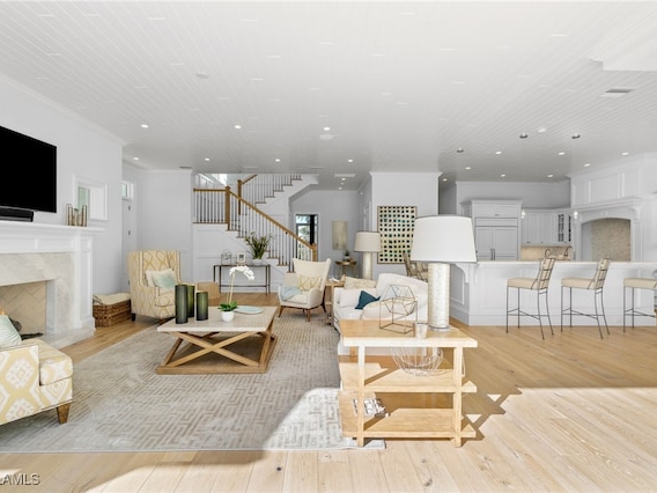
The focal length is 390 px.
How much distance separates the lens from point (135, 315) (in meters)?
6.39

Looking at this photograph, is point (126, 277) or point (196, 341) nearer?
point (196, 341)

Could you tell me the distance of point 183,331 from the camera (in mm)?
3844

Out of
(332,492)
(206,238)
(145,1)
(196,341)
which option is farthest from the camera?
(206,238)

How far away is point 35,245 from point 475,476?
4967 mm

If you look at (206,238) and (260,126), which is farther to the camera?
(206,238)

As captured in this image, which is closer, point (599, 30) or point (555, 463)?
point (555, 463)

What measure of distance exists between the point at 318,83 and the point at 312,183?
274 inches

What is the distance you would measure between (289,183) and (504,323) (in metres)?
7.33

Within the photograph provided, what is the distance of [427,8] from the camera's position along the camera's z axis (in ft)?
9.33

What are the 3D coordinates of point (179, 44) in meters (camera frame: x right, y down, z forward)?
(-1.31, -1.77, 3.40)

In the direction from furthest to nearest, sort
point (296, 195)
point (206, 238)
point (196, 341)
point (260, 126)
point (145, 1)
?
1. point (296, 195)
2. point (206, 238)
3. point (260, 126)
4. point (196, 341)
5. point (145, 1)

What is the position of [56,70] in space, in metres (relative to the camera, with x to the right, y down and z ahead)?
(-2.79, -1.81, 3.97)

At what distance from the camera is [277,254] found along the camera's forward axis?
1049cm

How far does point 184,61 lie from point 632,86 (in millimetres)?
4797

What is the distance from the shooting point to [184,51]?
139 inches

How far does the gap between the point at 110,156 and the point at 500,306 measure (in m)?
6.80

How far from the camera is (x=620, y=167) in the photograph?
814 centimetres

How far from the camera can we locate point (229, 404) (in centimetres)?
306

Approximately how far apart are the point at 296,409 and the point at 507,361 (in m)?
2.53

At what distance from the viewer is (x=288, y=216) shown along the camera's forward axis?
11496 mm

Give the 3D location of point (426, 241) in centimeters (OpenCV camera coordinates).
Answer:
(66, -4, 261)

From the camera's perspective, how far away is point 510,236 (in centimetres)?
1031
